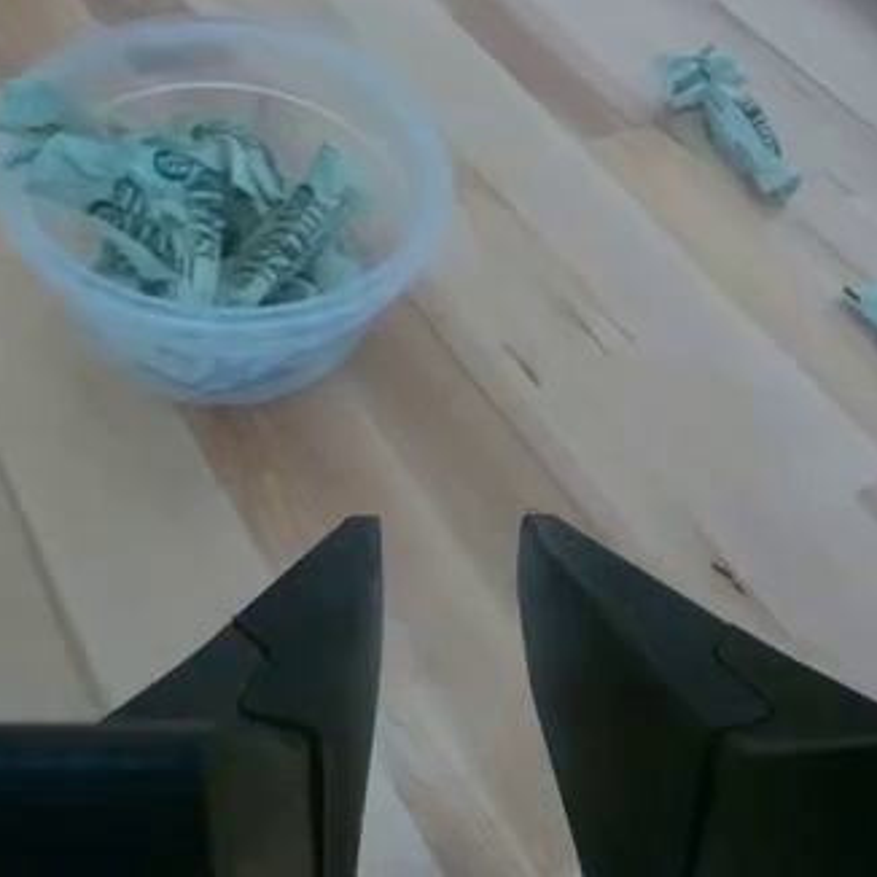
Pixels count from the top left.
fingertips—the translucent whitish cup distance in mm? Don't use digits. One hundred seventy-two millimetres
